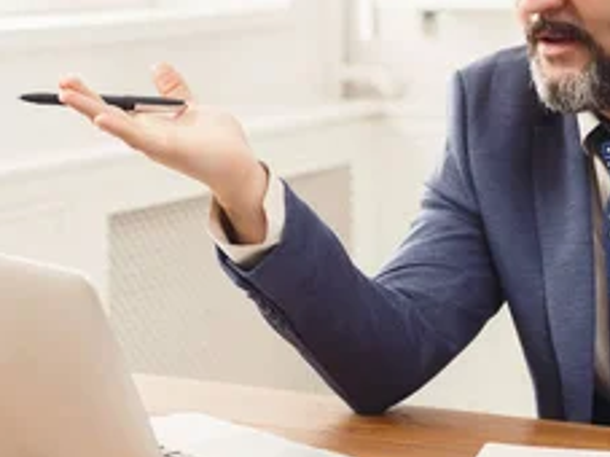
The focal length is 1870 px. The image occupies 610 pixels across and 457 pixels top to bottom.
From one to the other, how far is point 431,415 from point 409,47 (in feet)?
7.17

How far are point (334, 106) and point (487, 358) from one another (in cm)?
61

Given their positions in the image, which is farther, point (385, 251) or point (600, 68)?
point (385, 251)

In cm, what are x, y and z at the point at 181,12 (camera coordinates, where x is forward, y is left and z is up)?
(353, 23, 41)

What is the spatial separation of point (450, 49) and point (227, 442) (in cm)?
231

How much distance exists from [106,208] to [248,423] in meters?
1.48

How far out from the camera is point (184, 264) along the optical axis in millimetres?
3448

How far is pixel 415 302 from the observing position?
190 centimetres

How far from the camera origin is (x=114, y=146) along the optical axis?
312 cm

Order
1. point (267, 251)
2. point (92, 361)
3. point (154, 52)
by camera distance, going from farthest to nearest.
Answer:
point (154, 52), point (267, 251), point (92, 361)

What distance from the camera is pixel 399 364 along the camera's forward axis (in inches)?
69.0

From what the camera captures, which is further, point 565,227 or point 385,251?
point 385,251

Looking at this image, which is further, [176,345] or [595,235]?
[176,345]

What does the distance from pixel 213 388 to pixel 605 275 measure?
41cm

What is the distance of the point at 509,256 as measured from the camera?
1.93 meters

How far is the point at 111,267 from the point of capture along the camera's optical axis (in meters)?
3.21

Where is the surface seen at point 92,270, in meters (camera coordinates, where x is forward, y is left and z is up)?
(3.08, 0.35, -0.07)

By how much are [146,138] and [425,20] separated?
2302 mm

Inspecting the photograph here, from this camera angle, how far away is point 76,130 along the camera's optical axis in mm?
3132

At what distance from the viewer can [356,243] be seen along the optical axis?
3869 mm

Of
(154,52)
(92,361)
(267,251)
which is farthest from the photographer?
(154,52)

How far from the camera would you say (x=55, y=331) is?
1369 mm

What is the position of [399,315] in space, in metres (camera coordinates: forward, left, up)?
(1.81, -0.09, -0.08)
